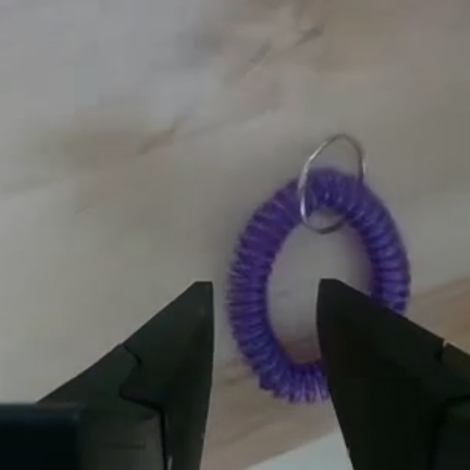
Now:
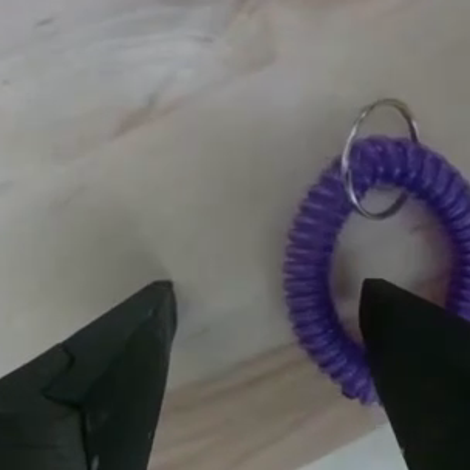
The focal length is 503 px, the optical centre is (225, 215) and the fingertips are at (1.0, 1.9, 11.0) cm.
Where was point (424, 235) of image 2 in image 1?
[351, 259]
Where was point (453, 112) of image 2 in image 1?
[400, 164]
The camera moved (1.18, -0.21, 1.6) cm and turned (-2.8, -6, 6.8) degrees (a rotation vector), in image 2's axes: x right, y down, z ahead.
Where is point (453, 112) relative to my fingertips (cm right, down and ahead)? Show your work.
In image 1: (400, 164)
Lens distortion: small
Without the rotation = (400, 164) rotated by (2.8, 6, -6.8) degrees = (454, 112)
Shift in x = 454 − 453 = 1 px, too small to triangulate
Depth ≈ 10.6 cm
Right of the camera = (x − centre x) × depth ÷ focal length = (453 − 225) × 10.6 ÷ 503 = 4.8 cm
Down from the camera = (y − centre y) × depth ÷ focal length = (112 − 215) × 10.6 ÷ 503 = -2.2 cm
From the fingertips = (right, down, depth) − fingertips = (4.8, -2.2, 10.6) − (1.0, 1.9, 11.0) = (3.8, -4.1, -0.4) cm
Would the fingertips close on that exact spot? no
